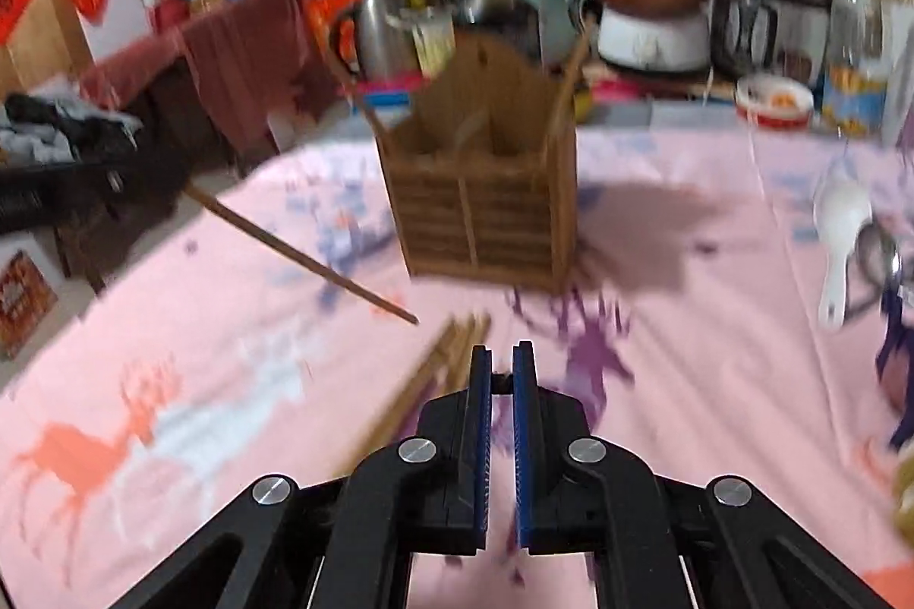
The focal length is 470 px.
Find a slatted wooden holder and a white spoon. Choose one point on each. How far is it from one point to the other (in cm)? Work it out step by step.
Slatted wooden holder: at (479, 164), depth: about 33.3 cm
White spoon: at (842, 202), depth: about 38.3 cm
Offset in the image plane: about 36.1 cm
Depth offset = 38.3 - 33.3 = 5.0 cm
Total distance = sqrt(offset in the image plane^2 + depth offset^2) = sqrt(36.1^2 + 5.0^2) = 36.4 cm
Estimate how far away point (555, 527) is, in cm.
6.6
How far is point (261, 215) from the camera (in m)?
0.56
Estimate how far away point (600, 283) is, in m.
0.37
